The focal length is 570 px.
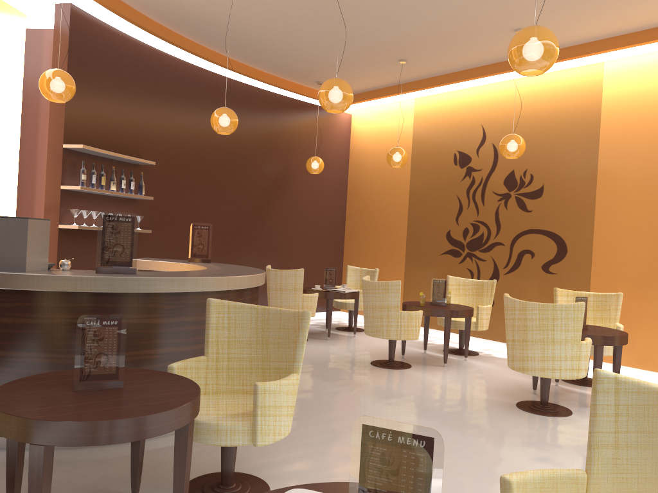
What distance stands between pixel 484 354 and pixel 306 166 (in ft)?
13.3

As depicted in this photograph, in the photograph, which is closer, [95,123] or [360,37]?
[95,123]

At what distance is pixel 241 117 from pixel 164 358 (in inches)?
228

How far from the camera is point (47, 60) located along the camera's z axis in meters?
6.98

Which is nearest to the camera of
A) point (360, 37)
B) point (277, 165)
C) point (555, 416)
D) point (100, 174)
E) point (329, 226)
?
point (555, 416)

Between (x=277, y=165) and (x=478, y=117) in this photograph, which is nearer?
(x=478, y=117)

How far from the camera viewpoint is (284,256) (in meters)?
9.74

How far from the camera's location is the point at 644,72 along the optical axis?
685 centimetres

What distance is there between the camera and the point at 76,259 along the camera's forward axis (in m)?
6.44

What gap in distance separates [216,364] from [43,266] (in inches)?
53.6

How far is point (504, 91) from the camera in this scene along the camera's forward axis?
326 inches

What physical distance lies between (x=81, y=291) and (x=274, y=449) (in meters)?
1.60

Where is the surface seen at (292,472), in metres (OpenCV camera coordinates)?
(-0.22, 1.36, 3.42)

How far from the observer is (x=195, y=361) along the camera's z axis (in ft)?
10.8

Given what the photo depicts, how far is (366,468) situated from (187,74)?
762cm

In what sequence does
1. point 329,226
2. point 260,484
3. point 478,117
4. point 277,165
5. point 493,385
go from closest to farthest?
point 260,484, point 493,385, point 478,117, point 277,165, point 329,226

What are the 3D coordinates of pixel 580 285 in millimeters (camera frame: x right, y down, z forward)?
(3234, 508, 7325)

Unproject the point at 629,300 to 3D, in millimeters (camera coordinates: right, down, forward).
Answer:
(3625, 648, 6877)

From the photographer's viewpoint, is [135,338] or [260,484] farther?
[135,338]

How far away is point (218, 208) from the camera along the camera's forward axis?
8.63m

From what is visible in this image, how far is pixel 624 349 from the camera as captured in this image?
22.6ft

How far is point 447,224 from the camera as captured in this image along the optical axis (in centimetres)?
893

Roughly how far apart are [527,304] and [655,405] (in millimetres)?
3113
